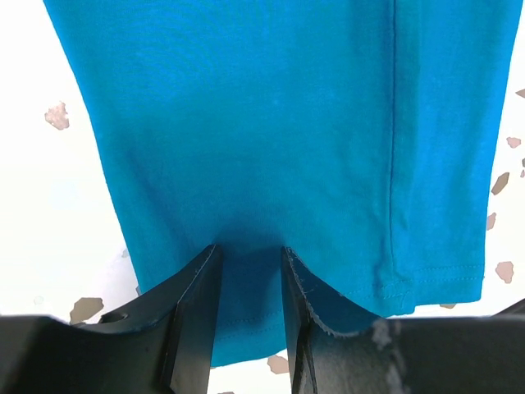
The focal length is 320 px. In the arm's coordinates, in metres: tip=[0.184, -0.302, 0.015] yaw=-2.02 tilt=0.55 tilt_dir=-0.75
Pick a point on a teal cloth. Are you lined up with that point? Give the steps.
Teal cloth: pixel (325, 129)
Spot straight below the gripper: (247, 245)
Offset right in the image ≈ 0.036 m
Offset up in the image ≈ 0.055 m
Image right, in the arm's axes = (cos(yaw), sin(yaw)) = (cos(-2.02), sin(-2.02)) = (-0.434, -0.901)
Image up, in the arm's axes = (-sin(yaw), cos(yaw)) = (0.901, -0.434)
Move = offset right · image right + offset up · image up = 0.036 · (-0.434, -0.901) + 0.055 · (0.901, -0.434) = (0.034, -0.056) m
Goal = tip + move = (0.184, -0.302) + (0.034, -0.056) = (0.218, -0.358) m
Distance to move = √(0.034² + (-0.056)²) = 0.066 m
Lined up (within 0.02 m)? 0.066 ≥ 0.02, so no
